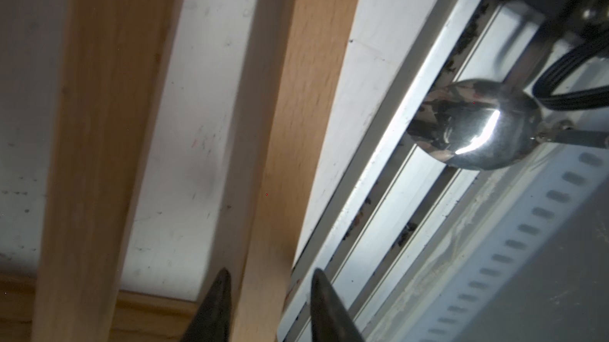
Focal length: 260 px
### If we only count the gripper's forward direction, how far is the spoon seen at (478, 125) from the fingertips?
~37 millimeters.

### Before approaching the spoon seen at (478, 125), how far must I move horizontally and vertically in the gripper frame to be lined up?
88 millimeters right, 42 millimeters up.

